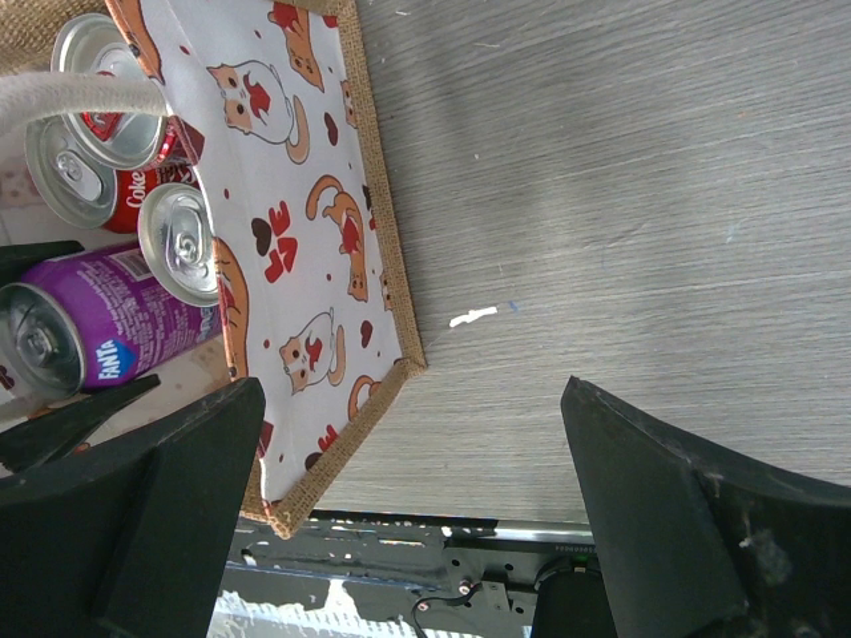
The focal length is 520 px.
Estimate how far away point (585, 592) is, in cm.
31.7
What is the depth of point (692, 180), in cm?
24.9
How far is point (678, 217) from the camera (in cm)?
25.7
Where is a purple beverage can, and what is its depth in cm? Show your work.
Location: (89, 319)
Edge pixels: (91, 251), (121, 382)
Apparent span = sqrt((121 - 91)**2 + (382 - 251)**2) = 134 px
Actual span ~ 6.0 cm
Depth = focal length * actual span / apparent span = 520 * 6.0 / 134 = 23.3 cm
